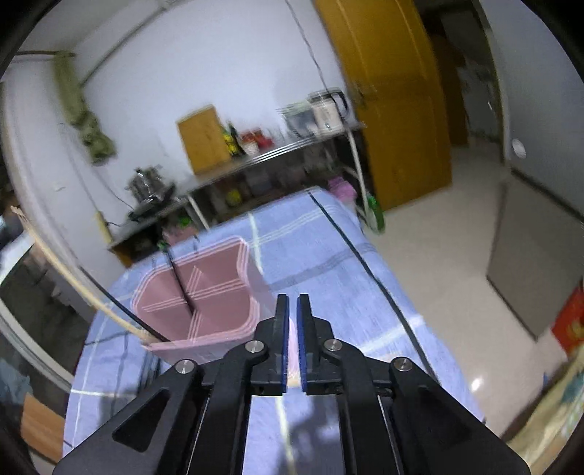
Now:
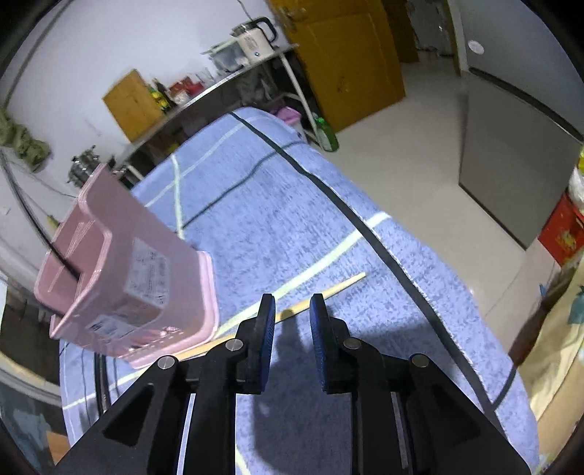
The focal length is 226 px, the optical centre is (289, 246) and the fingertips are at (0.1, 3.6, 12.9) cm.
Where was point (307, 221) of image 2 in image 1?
[370, 313]
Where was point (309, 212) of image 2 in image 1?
[373, 307]
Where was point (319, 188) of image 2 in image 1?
[381, 290]
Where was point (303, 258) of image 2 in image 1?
[365, 337]
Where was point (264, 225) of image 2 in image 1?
[340, 310]
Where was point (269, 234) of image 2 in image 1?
[344, 317]
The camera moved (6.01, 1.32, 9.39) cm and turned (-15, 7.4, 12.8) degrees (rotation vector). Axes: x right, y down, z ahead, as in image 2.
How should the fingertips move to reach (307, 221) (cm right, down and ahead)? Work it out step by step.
Match in image 1: (370, 313)
Lens distortion: too large to triangulate
Depth by eye ≈ 18.7 cm
Right of the camera = (x − centre x) × depth / focal length = (307 − 289) × 18.7 / 226 = 1.5 cm
Down from the camera = (y − centre y) × depth / focal length = (221 − 246) × 18.7 / 226 = -2.1 cm
From the fingertips = (right, down, depth) − fingertips = (1.5, -2.1, 18.7) − (0.1, 3.6, 12.9) = (1.4, -5.7, 5.8) cm
Would closing now pinch that exact spot? no
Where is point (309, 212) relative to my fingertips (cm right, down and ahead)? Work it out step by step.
Match in image 1: (373, 307)
Lens distortion: too large to triangulate
Depth by eye ≈ 19.1 cm
Right of the camera = (x − centre x) × depth / focal length = (309 − 289) × 19.1 / 226 = 1.7 cm
Down from the camera = (y − centre y) × depth / focal length = (212 − 246) × 19.1 / 226 = -2.9 cm
From the fingertips = (right, down, depth) − fingertips = (1.7, -2.9, 19.1) − (0.1, 3.6, 12.9) = (1.6, -6.5, 6.2) cm
Would closing now pinch that exact spot? no
